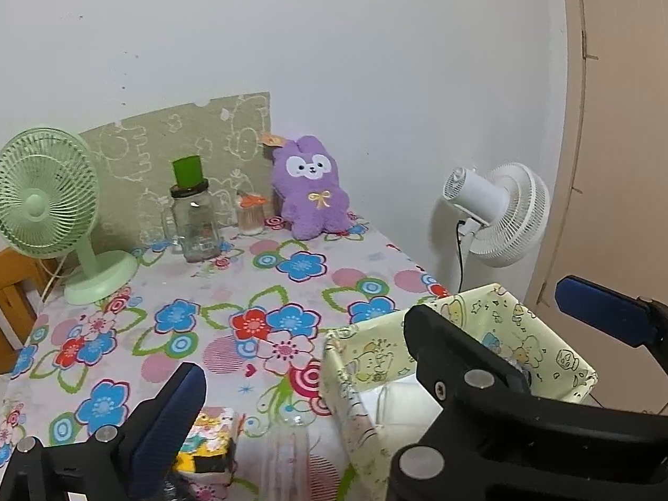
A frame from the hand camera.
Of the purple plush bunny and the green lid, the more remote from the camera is the purple plush bunny.
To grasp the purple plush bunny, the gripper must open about 118 millimetres.
